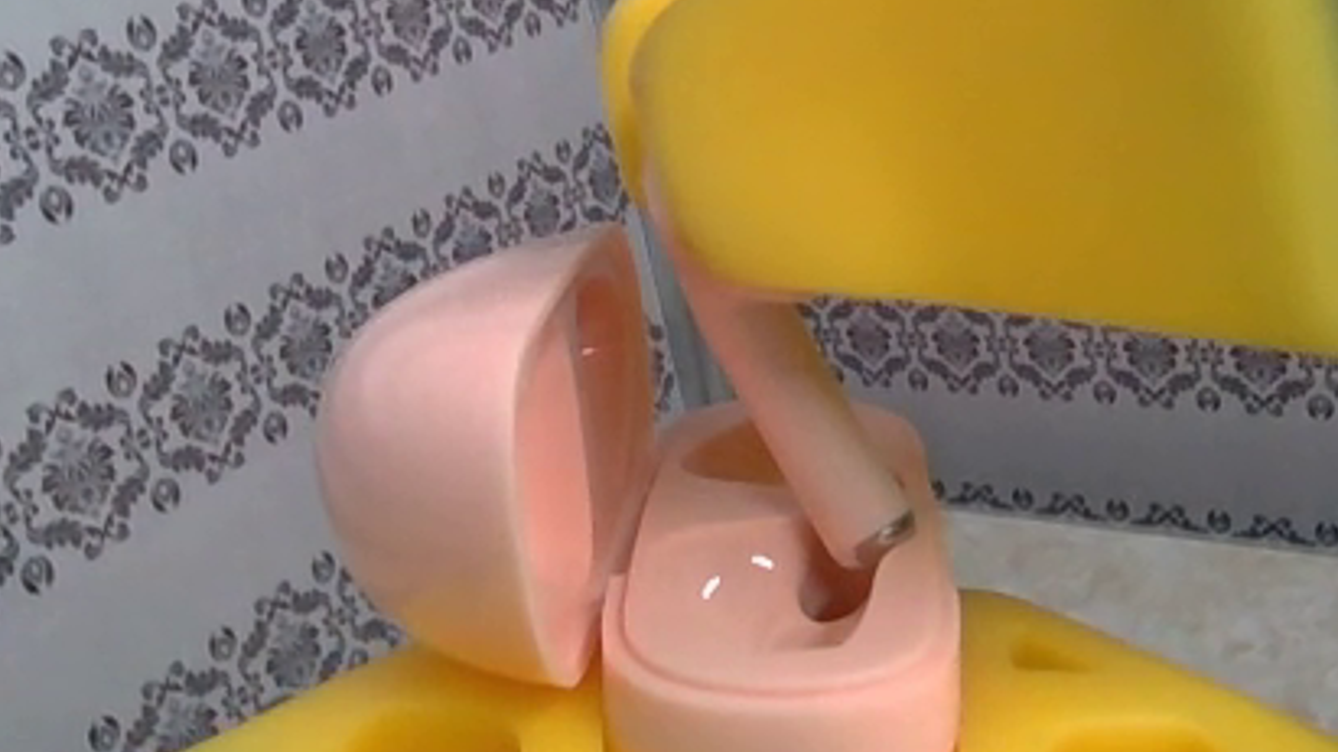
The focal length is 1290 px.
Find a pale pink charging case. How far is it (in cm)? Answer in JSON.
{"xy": [489, 408], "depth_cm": 6.7}
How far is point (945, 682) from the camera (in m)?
0.066
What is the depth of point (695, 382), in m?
0.866
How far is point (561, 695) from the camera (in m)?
0.071
